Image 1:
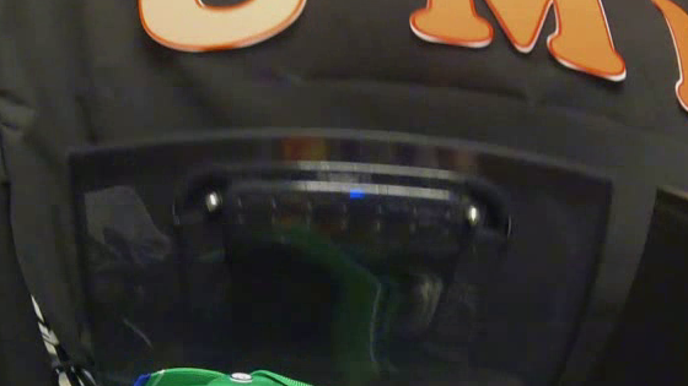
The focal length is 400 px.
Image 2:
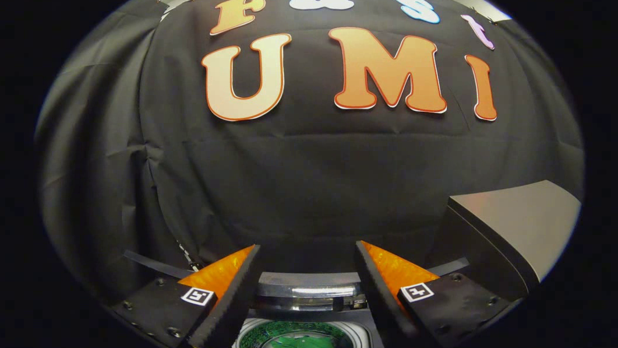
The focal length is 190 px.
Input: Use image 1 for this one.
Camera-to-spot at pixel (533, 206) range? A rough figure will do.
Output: 25 centimeters from the camera.
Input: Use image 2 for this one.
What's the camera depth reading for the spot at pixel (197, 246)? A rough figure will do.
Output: I'd say 67 centimeters.
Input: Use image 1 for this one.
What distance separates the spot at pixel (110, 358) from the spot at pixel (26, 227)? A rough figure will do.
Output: Somewhere around 52 centimeters.
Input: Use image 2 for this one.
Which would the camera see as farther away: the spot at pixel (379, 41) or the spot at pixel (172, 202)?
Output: The spot at pixel (172, 202) is deeper.
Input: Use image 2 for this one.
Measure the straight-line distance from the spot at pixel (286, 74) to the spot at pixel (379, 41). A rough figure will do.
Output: 31 centimeters
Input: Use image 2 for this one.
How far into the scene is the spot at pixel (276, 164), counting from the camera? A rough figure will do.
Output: Around 56 centimeters.
